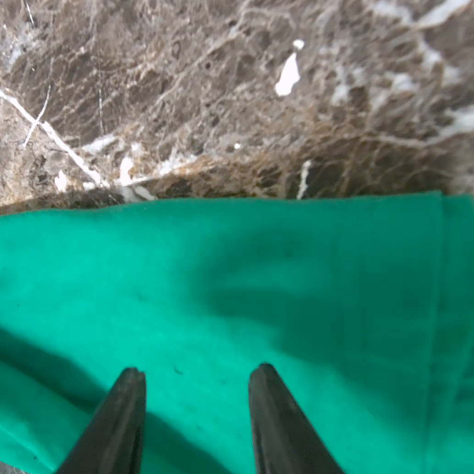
Aligning the TCP with the green cloth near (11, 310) requires a shift to the left.
In the pointing direction, the distance still to close between the jaws and the green cloth is 7.3 cm.
